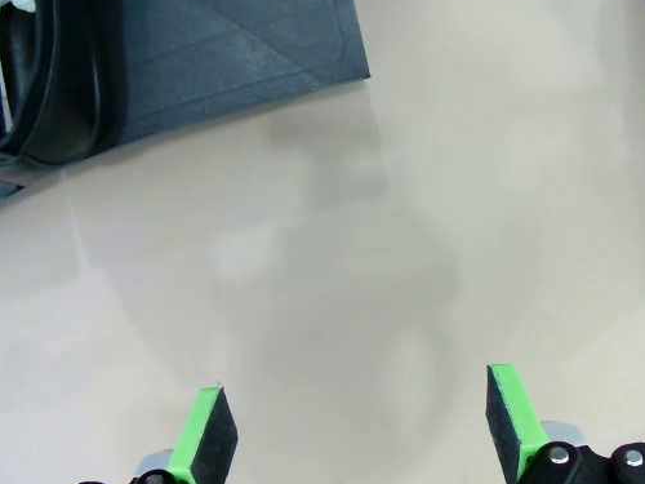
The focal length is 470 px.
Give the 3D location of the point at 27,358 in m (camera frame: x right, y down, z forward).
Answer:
(-0.242, 0.092, 0.321)

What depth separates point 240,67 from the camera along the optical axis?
231 millimetres

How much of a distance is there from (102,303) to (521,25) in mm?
361

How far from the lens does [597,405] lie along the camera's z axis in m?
0.320

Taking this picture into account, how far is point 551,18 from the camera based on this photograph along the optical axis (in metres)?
0.284

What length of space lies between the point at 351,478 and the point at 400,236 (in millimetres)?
189

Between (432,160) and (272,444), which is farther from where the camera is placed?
(272,444)

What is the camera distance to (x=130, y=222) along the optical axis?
0.307 m

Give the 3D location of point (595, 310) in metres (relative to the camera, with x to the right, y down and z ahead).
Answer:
(0.206, 0.051, 0.310)

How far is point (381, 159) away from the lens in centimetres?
30.0

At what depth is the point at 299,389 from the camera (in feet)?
1.050

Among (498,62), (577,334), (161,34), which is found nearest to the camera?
(161,34)

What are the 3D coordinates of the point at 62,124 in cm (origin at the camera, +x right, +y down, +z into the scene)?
(-11.0, -5.0, 17.3)

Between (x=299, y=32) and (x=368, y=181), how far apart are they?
11.1cm

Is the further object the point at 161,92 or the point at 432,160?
the point at 432,160

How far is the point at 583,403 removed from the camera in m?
0.319

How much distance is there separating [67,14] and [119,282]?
0.660ft

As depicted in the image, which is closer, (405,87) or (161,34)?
(161,34)

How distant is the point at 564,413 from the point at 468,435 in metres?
0.082

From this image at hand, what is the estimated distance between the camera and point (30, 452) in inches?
13.11

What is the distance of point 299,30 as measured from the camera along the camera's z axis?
0.738ft

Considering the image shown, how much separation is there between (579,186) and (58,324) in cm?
40.2

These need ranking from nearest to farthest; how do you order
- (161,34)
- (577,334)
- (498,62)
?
(161,34), (498,62), (577,334)
